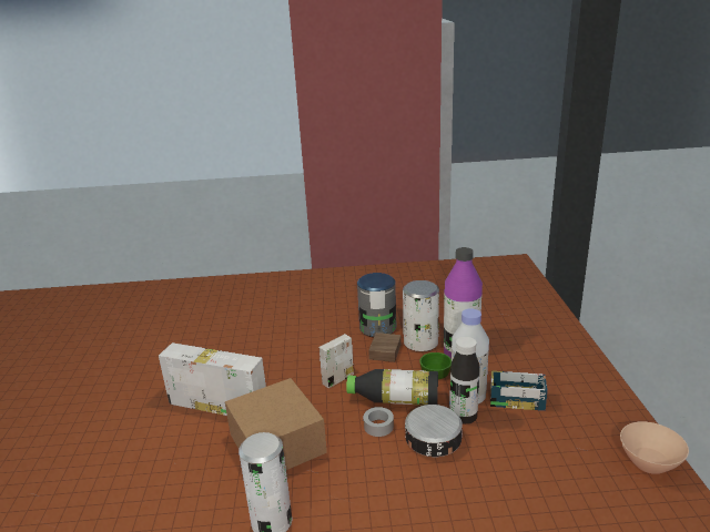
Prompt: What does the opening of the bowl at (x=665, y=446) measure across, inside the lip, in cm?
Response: 8.4 cm

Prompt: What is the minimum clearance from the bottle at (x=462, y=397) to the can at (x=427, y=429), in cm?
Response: 1.1 cm

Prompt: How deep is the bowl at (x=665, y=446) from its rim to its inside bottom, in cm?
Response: 3.2 cm

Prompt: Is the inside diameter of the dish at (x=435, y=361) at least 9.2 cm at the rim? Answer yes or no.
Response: No

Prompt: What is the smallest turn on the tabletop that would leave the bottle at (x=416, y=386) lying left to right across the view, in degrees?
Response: 8°

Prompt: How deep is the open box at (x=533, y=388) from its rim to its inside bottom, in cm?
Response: 3.7 cm

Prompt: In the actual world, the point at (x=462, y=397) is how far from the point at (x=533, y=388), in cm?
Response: 15.0 cm

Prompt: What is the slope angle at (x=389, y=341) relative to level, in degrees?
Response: 0°

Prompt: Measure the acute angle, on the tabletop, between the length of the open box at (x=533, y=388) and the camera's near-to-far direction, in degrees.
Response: 78°

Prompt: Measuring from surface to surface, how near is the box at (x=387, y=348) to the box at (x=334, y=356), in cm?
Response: 5.1 cm

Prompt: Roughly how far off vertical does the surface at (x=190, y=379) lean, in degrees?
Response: 0°

